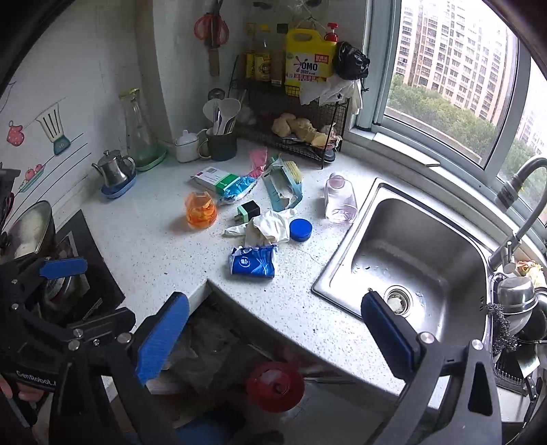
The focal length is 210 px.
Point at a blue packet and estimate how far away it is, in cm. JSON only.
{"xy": [259, 262], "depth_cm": 33.9}
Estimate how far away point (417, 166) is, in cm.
49.1
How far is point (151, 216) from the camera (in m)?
0.426
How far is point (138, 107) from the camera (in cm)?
40.6
